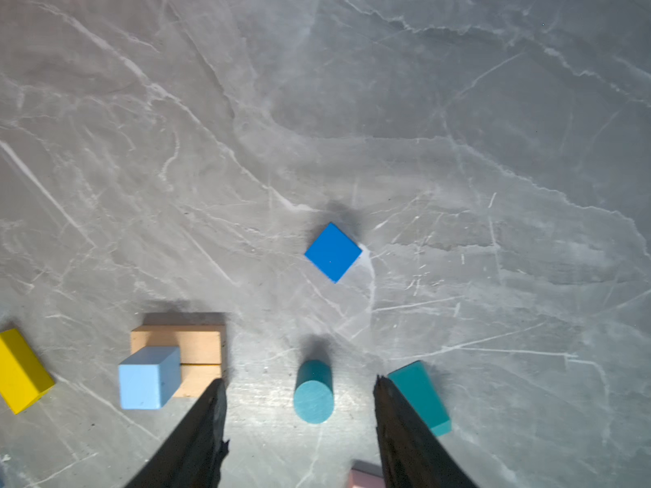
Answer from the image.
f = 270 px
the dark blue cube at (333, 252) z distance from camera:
19 centimetres
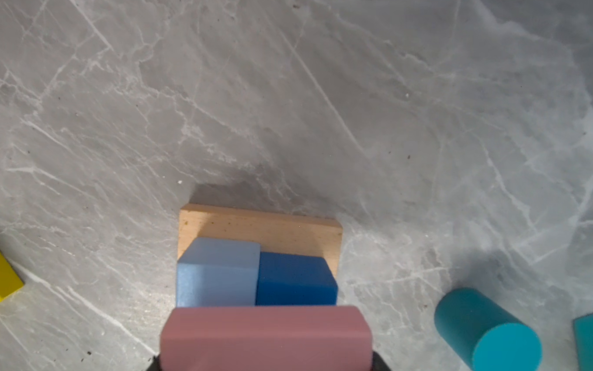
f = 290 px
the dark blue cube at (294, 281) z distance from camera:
11 centimetres
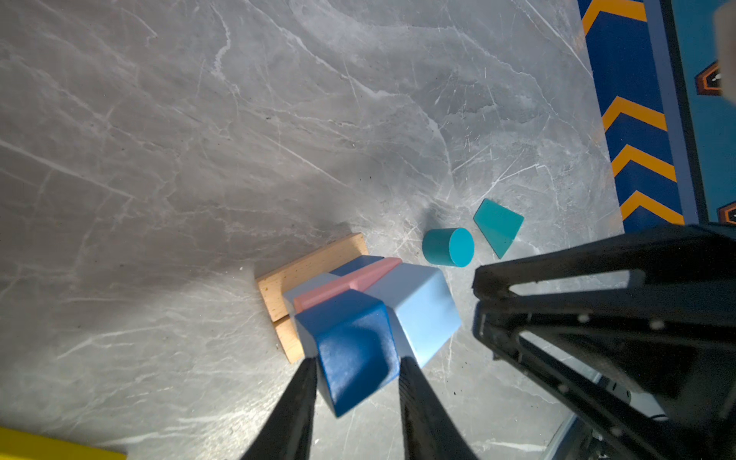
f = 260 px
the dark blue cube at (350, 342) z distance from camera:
9 centimetres
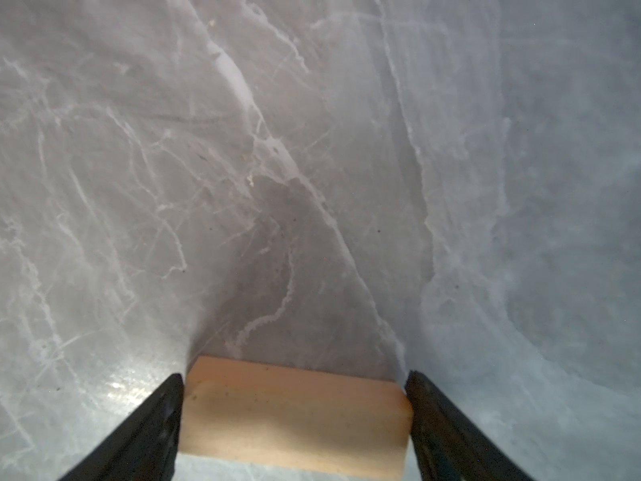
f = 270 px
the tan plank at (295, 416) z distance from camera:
9 centimetres
